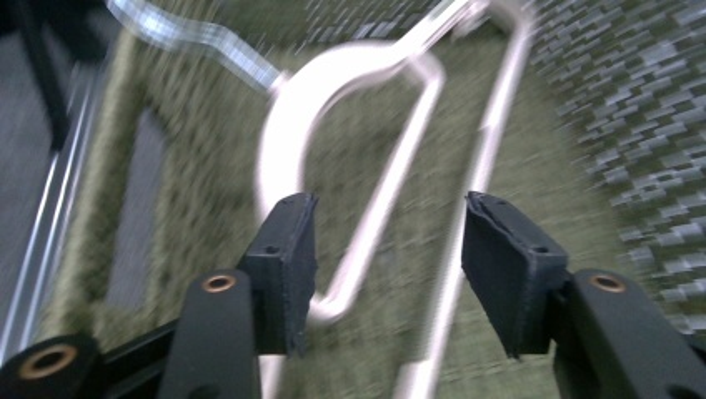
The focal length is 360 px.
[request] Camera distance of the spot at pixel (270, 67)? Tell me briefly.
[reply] Around 28.5 cm.
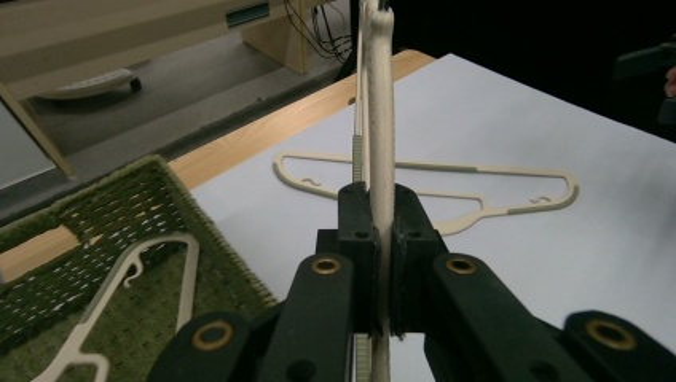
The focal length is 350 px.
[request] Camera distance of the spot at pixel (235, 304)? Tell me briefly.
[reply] Around 33.6 cm.
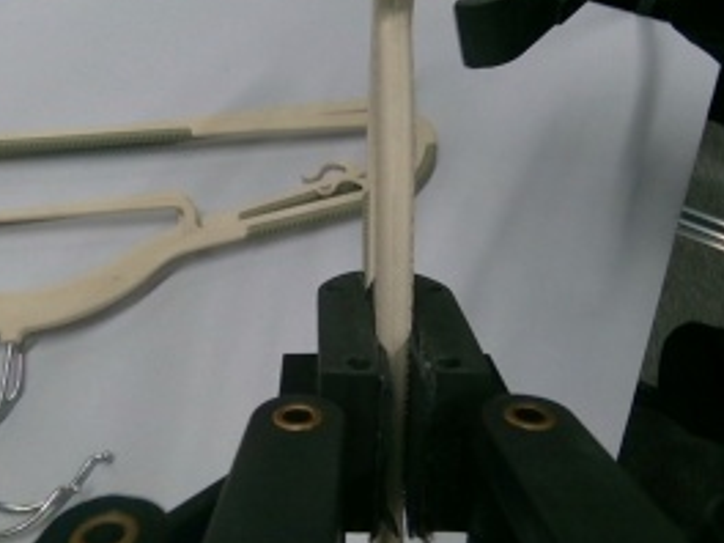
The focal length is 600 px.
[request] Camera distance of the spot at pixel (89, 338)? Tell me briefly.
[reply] Around 24.7 cm.
